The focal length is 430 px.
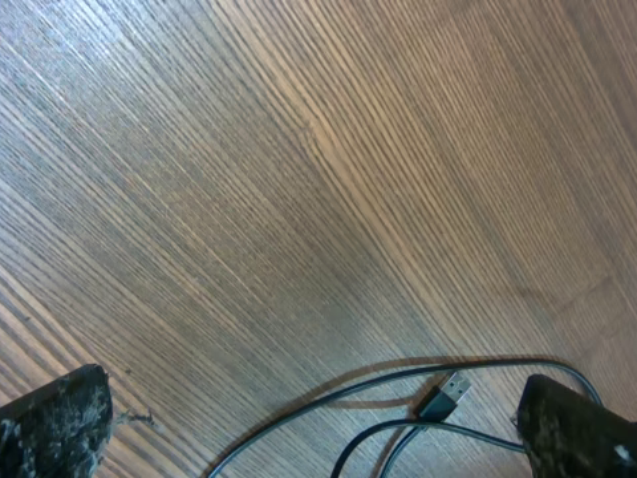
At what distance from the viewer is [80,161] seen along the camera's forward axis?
16.2cm

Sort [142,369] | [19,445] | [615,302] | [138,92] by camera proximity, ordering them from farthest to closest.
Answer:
[615,302] → [142,369] → [138,92] → [19,445]

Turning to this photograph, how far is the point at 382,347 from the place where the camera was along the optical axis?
21.2 cm

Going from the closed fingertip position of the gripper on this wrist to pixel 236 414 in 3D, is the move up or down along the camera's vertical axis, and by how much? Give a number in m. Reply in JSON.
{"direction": "down", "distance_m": 0.048}

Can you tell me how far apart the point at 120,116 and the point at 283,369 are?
12.8 cm

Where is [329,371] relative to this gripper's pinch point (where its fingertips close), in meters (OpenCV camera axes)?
(0.006, 0.030, 0.112)

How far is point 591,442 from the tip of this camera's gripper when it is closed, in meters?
0.05

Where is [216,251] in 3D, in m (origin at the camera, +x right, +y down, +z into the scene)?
(-0.043, 0.005, 0.182)

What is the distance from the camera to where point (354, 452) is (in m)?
0.22

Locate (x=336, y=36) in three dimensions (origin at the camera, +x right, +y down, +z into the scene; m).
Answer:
(0.007, -0.082, 0.175)

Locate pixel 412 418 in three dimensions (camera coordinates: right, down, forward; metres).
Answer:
(0.049, 0.095, 0.225)

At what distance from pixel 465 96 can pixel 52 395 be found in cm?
18.8

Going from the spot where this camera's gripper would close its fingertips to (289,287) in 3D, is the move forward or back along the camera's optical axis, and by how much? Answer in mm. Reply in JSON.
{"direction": "forward", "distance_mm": 98}

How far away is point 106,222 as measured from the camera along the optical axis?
0.17 m

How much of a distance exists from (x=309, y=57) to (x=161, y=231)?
0.09m

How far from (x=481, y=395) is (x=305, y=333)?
0.358 ft

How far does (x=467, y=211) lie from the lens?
20.7cm

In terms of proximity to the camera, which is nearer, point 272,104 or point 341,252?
point 272,104

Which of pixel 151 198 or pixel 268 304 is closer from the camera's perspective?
pixel 151 198

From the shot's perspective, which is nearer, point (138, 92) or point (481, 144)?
point (138, 92)

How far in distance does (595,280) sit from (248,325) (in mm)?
191

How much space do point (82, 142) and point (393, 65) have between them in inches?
5.03

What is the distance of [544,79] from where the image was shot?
202 millimetres

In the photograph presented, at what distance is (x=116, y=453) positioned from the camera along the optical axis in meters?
0.19

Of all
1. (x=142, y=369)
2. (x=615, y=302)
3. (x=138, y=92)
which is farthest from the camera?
(x=615, y=302)

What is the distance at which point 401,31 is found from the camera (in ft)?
0.59

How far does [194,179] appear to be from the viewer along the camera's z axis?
0.568ft
